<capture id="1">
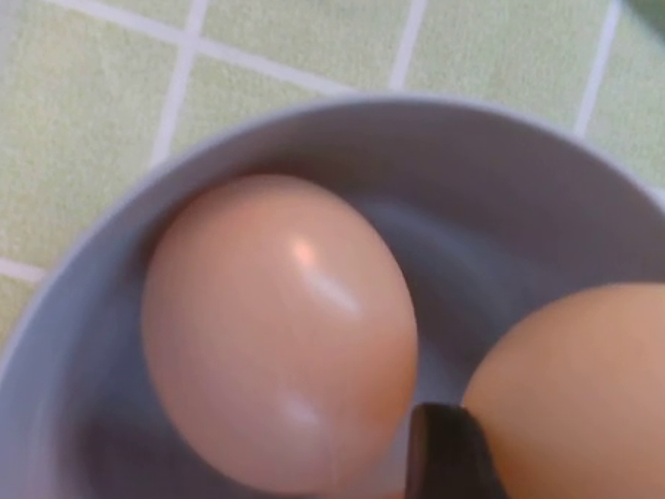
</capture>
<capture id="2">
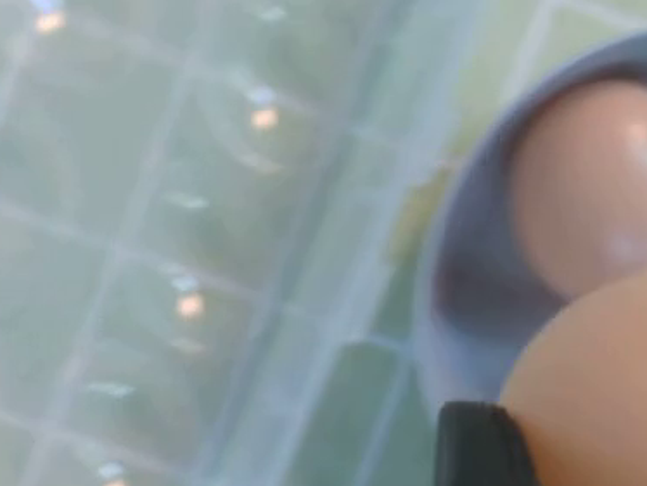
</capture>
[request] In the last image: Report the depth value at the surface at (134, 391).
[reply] 26.2 centimeters.
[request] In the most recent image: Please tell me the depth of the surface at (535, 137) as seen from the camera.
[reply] 24.2 centimeters.
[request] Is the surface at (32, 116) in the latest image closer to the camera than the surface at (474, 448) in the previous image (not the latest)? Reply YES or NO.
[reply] NO.
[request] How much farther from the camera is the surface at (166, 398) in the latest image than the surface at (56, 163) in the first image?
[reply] 10.4 centimeters.
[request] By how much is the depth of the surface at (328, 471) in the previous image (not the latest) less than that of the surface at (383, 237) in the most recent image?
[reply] 13.0 centimeters.
